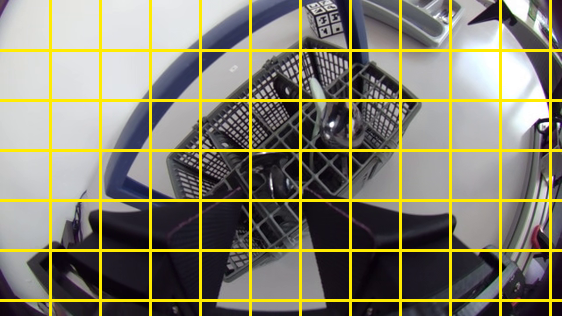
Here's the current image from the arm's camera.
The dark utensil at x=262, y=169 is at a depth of 157 mm.
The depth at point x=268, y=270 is 225 mm.
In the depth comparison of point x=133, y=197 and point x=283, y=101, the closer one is point x=133, y=197.
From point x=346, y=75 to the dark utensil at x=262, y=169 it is 109 mm.
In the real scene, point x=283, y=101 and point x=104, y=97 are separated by 586 mm, point to point.
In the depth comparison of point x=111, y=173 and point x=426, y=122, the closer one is point x=111, y=173.
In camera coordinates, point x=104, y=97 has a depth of 447 mm.
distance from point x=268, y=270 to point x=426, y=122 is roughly 304 mm
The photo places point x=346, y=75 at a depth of 160 mm.
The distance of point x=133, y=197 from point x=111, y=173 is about 25 mm.
